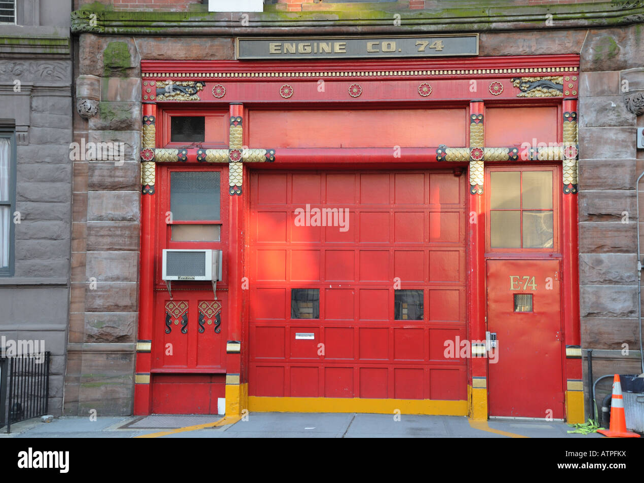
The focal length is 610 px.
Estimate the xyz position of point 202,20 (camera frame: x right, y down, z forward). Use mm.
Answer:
(-1892, -3496, 9718)

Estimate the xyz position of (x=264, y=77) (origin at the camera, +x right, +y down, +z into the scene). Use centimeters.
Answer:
(-92, -261, 978)

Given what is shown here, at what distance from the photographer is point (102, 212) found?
9.66 meters

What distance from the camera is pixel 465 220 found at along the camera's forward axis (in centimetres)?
973

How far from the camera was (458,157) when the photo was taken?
31.2 feet

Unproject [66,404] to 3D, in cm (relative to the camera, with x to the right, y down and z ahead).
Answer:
(-396, 252, 950)

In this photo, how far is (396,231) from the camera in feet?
32.5

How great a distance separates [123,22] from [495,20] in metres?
5.80

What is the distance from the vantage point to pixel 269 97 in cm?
980

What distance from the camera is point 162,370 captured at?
31.6 feet

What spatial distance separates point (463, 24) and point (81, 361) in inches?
311

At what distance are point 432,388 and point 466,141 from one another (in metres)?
3.91

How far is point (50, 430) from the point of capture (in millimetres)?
8663

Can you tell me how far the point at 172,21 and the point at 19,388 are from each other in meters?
6.14

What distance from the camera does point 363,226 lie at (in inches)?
392

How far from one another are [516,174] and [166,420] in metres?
6.59

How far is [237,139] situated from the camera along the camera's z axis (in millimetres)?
9757

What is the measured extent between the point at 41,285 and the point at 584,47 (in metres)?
9.12
